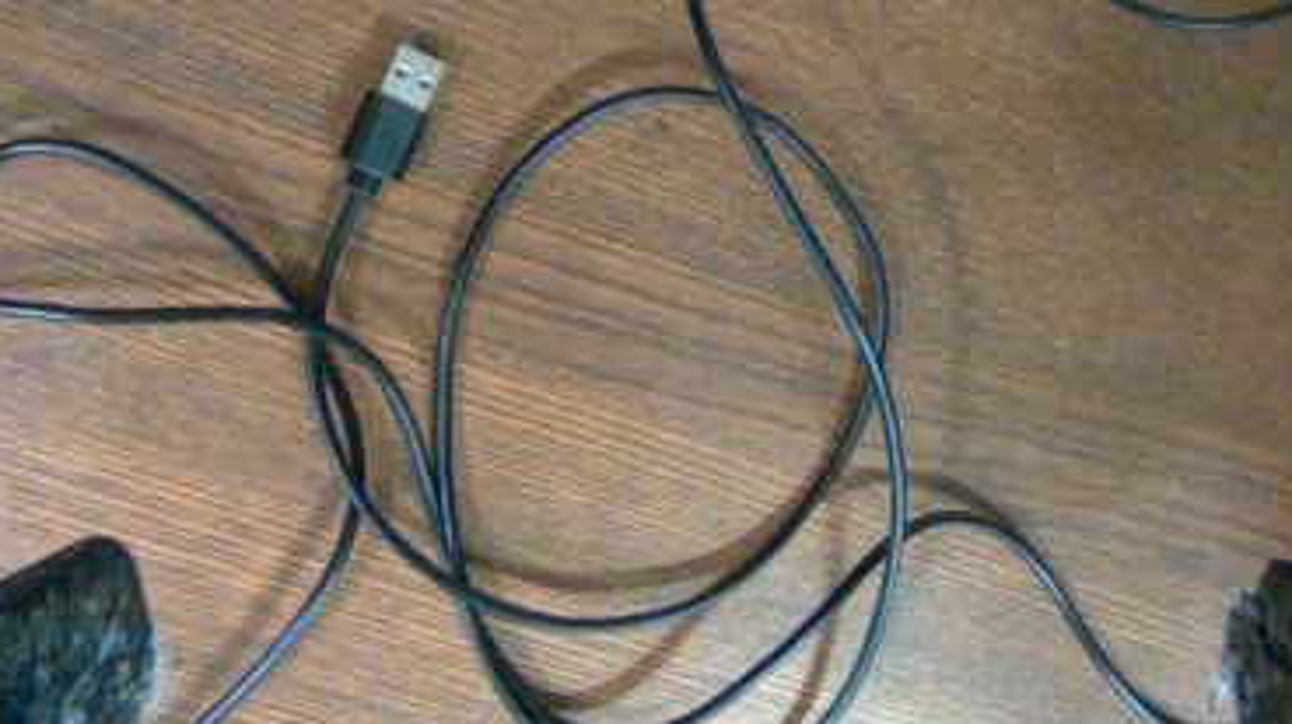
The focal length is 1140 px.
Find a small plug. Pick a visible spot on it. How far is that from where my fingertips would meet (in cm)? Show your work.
Where the fingertips would meet: pixel (710, 614), depth ~ 9.5 cm
Small plug: pixel (393, 106), depth ~ 25.9 cm
Forward = object depth - fingertip depth = 25.9 - 9.5 = 16.4 cm
Right of the fingertips ~ -7.4 cm
Down from the fingertips ~ -5.8 cm
Straight-line distance = sqrt(forward**2 + right**2 + down**2) = sqrt(16.4**2 + (-7.4)**2 + (-5.8)**2) = 18.9 cm
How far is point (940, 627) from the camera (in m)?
0.29
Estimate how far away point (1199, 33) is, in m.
0.30
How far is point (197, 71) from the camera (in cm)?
25.4
